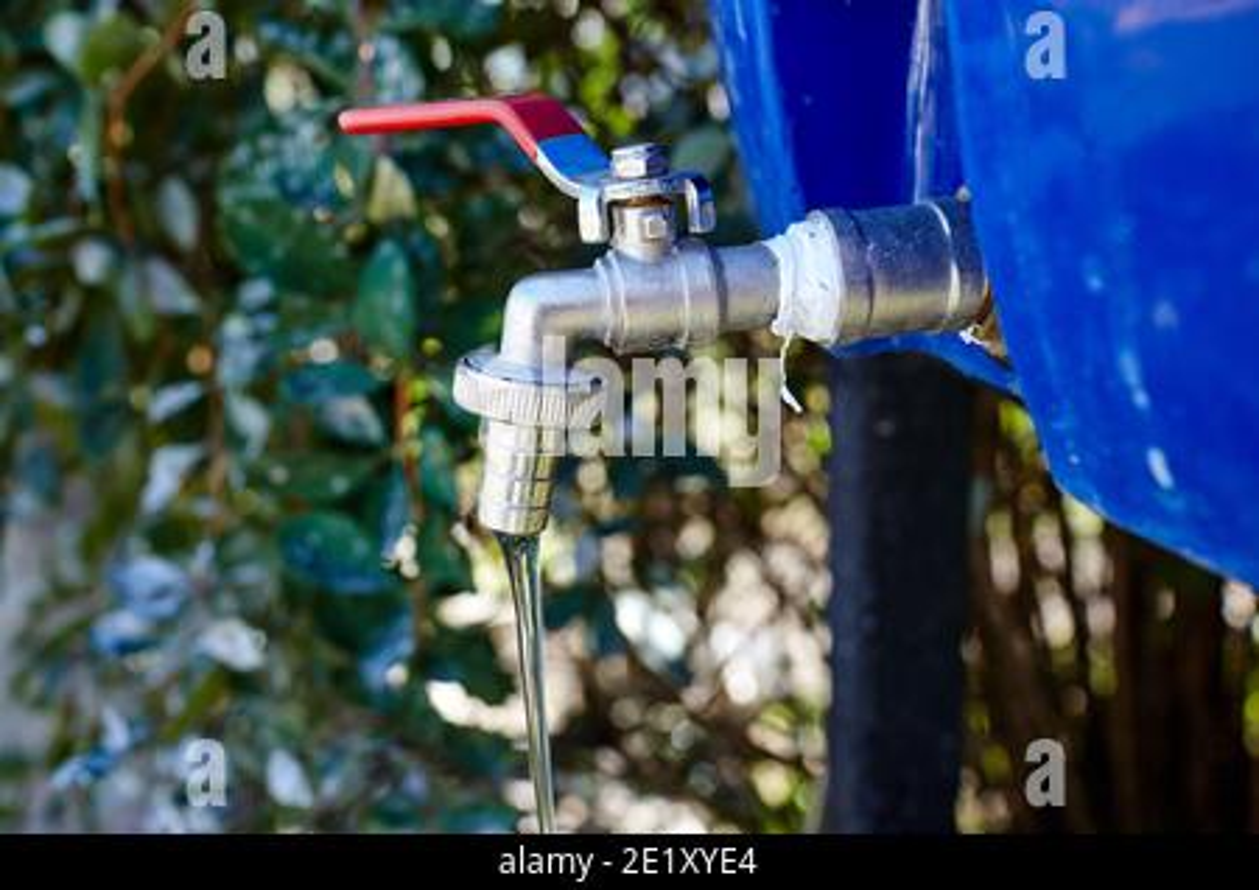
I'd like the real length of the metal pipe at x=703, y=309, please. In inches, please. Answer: about 4.3 inches
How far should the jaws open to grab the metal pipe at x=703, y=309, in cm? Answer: about 2.9 centimetres
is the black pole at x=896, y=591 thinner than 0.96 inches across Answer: nope
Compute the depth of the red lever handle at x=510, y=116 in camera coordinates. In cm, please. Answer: about 66.1 centimetres
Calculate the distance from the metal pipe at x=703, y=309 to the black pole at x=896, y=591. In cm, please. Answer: about 29.5 centimetres
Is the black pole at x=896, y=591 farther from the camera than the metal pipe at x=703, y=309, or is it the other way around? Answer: the black pole
